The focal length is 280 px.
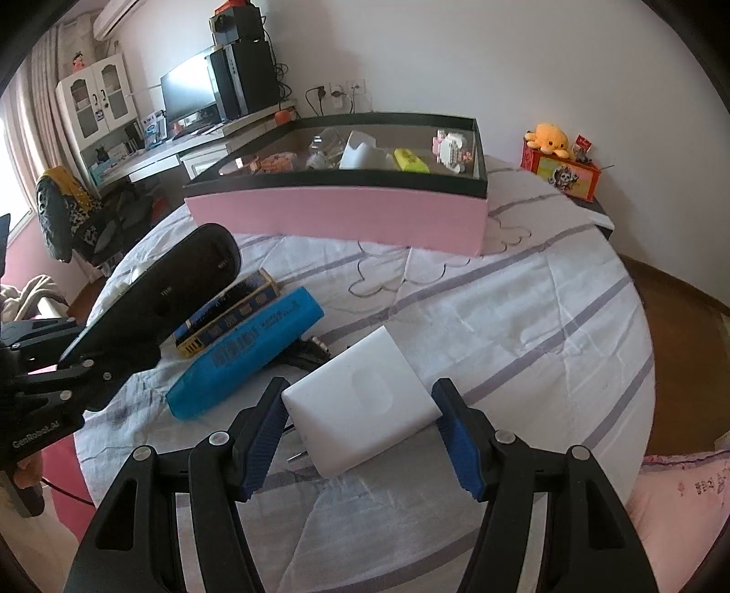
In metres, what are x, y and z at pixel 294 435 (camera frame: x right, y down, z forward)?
(-0.030, 0.057, 0.119)

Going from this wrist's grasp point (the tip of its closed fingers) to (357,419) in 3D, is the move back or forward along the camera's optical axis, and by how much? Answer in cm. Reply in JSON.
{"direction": "back", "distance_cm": 4.0}

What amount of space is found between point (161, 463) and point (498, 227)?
256 mm

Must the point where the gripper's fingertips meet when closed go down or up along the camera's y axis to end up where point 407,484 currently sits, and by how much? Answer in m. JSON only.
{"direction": "down", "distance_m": 0.034}

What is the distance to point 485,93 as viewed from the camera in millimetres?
825

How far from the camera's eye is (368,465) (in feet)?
0.351

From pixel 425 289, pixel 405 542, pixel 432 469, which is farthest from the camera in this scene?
pixel 425 289

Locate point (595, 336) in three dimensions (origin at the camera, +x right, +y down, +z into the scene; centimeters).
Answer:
(14.5, 1.5, 12.8)

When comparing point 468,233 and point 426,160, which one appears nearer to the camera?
point 468,233

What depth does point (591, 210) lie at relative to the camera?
771mm

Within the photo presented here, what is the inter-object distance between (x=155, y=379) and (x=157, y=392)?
0.41 inches

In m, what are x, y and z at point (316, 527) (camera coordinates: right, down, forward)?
(-0.017, 0.088, 0.089)

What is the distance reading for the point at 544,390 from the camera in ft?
0.377

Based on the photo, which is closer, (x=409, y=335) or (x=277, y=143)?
(x=409, y=335)

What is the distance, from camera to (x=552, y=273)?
0.542 feet

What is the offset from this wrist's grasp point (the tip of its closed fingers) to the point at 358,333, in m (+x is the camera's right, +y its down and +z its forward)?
(-0.002, -0.025, 0.026)

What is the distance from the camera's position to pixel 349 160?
0.220 meters

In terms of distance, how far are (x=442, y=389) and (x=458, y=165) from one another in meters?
0.268

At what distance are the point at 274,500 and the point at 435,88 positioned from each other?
53.13 inches

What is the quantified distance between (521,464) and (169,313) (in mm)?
175

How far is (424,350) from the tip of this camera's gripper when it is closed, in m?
0.039

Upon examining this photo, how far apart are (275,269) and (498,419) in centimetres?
17.5

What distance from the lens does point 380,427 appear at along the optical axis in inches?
3.43

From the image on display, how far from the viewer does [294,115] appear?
1.122m

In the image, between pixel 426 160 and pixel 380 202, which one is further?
pixel 426 160

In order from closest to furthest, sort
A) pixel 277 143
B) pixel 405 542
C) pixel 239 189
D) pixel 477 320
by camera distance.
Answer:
pixel 405 542, pixel 477 320, pixel 239 189, pixel 277 143

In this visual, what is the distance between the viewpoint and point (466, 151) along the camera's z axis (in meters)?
0.255
